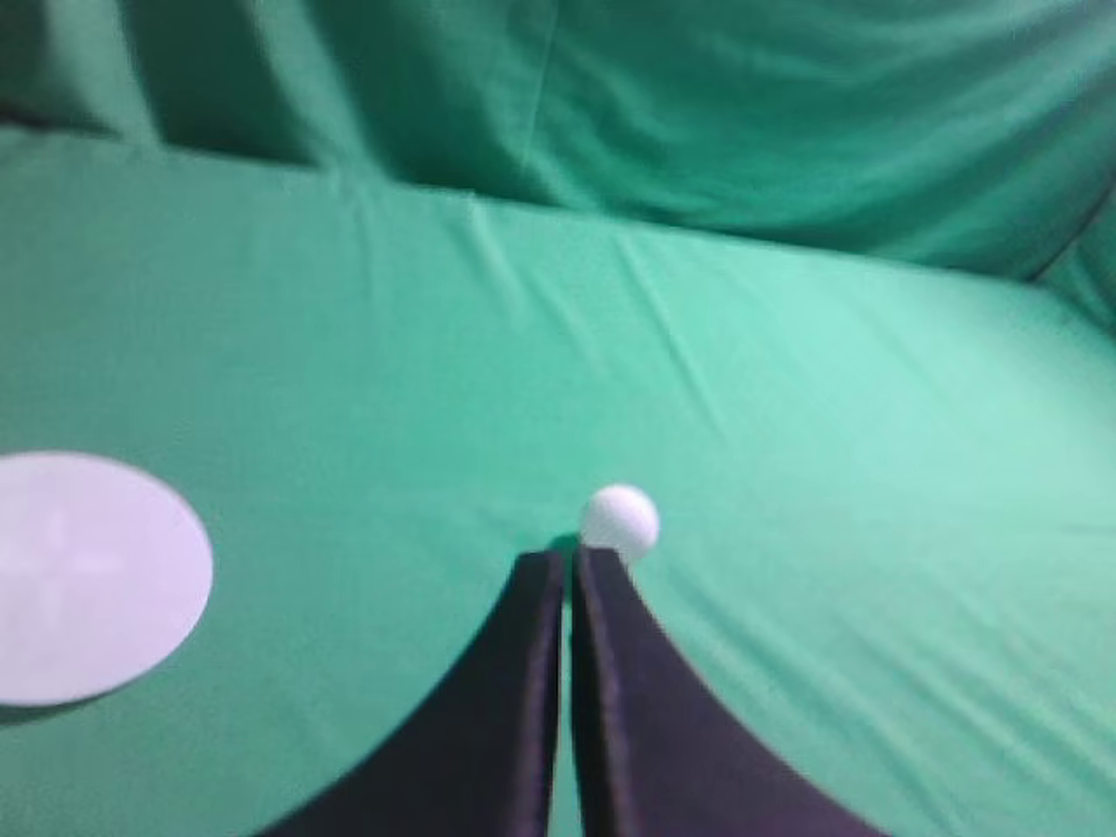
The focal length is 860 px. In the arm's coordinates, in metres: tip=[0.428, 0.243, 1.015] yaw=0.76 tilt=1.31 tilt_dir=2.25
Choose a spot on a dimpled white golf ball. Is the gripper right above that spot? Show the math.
Dimpled white golf ball: at (621, 515)
Spot straight below the gripper: below the picture
Error right in the picture ≈ 0.081 m
Error up in the picture ≈ 0.219 m
Picture right, in the arm's axes = (cos(yaw), sin(yaw)) = (cos(0.76), sin(0.76)) = (0.725, 0.689)
Picture up, in the arm's axes = (-sin(yaw), cos(yaw)) = (-0.689, 0.725)
Move = error right × picture right + error up × picture up = 0.081 × (0.725, 0.689) + 0.219 × (-0.689, 0.725) = (-0.092, 0.215) m
Goal = tip + move = (0.428, 0.243) + (-0.092, 0.215) = (0.336, 0.458) m
Length of the move = √((-0.092)² + 0.215²) = 0.234 m
Lined up (within 0.02 m)? 0.234 ≥ 0.02, so no
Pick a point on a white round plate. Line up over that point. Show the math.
White round plate: at (107, 557)
Spot straight below the gripper: below the picture
Error right in the picture ≈ -0.133 m
Error up in the picture ≈ 0.164 m
Picture right, in the arm's axes = (cos(yaw), sin(yaw)) = (cos(0.76), sin(0.76)) = (0.725, 0.689)
Picture up, in the arm's axes = (-sin(yaw), cos(yaw)) = (-0.689, 0.725)
Move = error right × picture right + error up × picture up = -0.133 × (0.725, 0.689) + 0.164 × (-0.689, 0.725) = (-0.209, 0.027) m
Goal = tip + move = (0.428, 0.243) + (-0.209, 0.027) = (0.219, 0.270) m
Length of the move = √((-0.209)² + 0.027²) = 0.211 m
Already lined up (within 0.02 m)? 0.211 ≥ 0.02, so no
